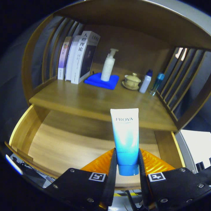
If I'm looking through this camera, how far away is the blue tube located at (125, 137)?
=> 4.7 in from the camera.
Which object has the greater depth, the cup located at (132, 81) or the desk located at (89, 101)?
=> It's the cup.
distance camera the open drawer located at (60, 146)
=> I'd estimate 10.8 in.
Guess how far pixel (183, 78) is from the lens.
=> About 10.3 in from the camera.
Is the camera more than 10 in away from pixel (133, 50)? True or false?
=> true
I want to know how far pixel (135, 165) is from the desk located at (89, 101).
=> Just about 9.9 in.
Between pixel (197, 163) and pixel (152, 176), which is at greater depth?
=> The farther one is pixel (197, 163).
